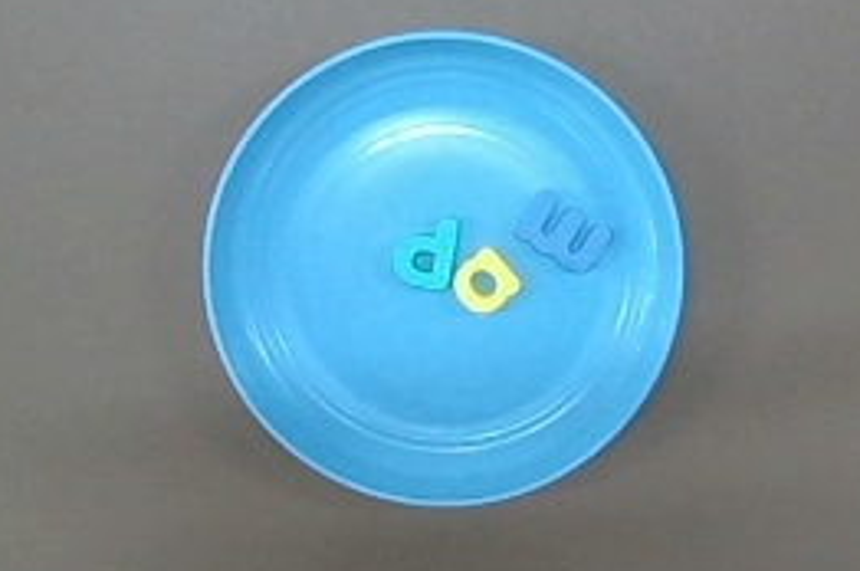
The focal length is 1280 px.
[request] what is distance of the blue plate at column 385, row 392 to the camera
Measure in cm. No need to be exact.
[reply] 55
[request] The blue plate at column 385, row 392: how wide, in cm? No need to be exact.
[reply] 20
